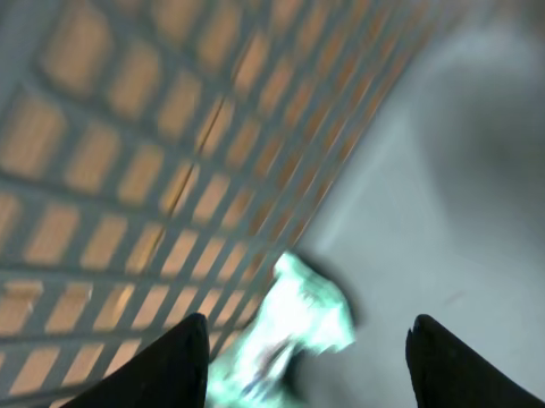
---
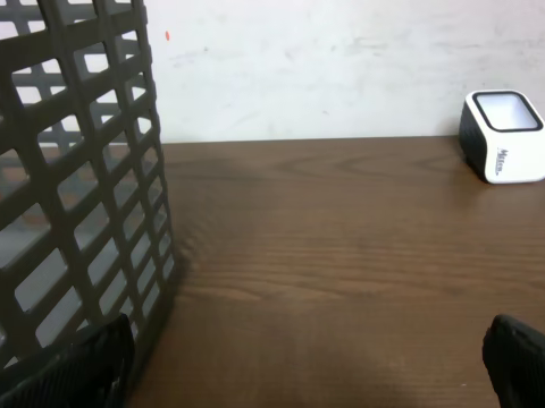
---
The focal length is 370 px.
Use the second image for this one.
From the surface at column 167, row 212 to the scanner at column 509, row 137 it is 393 mm.
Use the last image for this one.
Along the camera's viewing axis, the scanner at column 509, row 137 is 414 mm out.
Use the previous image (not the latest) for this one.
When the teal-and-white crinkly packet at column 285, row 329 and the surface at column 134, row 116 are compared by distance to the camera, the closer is the surface at column 134, row 116.
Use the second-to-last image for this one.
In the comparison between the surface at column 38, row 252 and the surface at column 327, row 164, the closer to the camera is the surface at column 38, row 252.
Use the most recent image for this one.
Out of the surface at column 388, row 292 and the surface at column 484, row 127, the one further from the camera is the surface at column 484, row 127.
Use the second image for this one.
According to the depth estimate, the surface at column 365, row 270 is 344 mm from the camera.
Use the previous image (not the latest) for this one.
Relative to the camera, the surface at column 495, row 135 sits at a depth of 242 mm.
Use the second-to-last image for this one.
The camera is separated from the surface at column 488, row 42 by 264 mm.
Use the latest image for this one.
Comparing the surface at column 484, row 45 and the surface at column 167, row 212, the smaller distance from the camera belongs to the surface at column 167, row 212.
